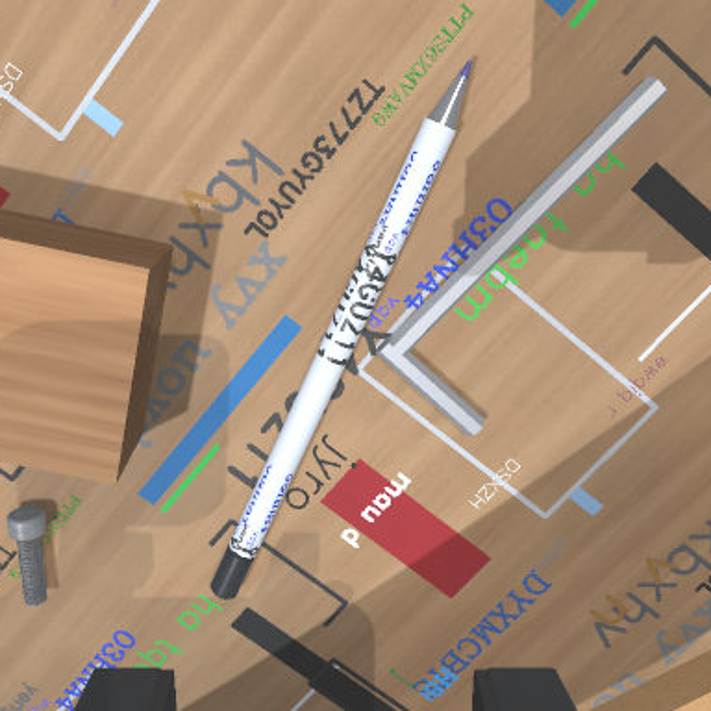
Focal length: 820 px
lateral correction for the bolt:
Left
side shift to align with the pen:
Right: 5 millimetres
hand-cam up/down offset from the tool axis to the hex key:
Up: 32 millimetres
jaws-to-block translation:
Left: 64 millimetres / up: 17 millimetres / forward: 89 millimetres
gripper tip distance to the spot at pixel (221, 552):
132 millimetres
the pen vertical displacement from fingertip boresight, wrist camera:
Up: 12 millimetres
